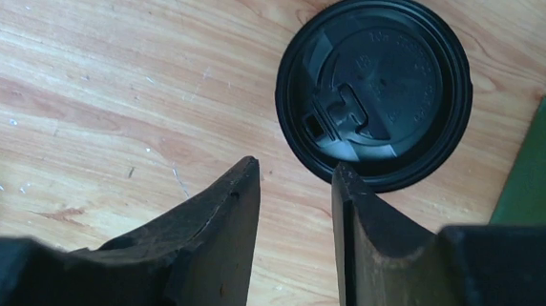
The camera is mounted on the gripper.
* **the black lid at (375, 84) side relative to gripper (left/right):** right
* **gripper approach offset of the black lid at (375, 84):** 2.3 in
